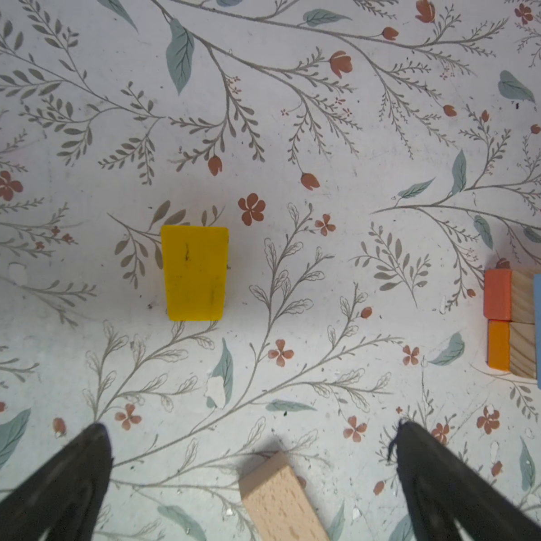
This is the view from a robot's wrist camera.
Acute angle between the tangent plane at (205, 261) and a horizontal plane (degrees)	45 deg
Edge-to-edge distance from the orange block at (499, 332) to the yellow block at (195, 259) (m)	0.173 meters
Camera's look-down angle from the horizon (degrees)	78 deg
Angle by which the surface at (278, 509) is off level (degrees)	1 deg
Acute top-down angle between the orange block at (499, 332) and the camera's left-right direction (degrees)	87 deg
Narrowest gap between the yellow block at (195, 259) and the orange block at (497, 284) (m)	0.171 meters
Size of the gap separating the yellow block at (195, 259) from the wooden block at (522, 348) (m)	0.173 meters
